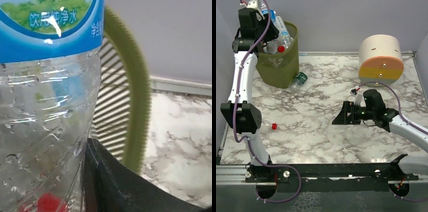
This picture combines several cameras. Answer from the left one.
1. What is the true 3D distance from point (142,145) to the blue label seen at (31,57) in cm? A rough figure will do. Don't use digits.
Sixteen centimetres.
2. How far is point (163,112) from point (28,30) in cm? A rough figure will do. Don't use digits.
Fifty-eight centimetres.
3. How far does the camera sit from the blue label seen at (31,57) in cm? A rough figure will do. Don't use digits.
Nine centimetres.
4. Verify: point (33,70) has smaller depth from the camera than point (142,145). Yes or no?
Yes.
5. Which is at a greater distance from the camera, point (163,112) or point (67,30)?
Point (163,112).
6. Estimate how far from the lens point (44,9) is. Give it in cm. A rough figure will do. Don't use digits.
Nine centimetres.
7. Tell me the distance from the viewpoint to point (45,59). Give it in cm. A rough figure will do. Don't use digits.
Nine centimetres.
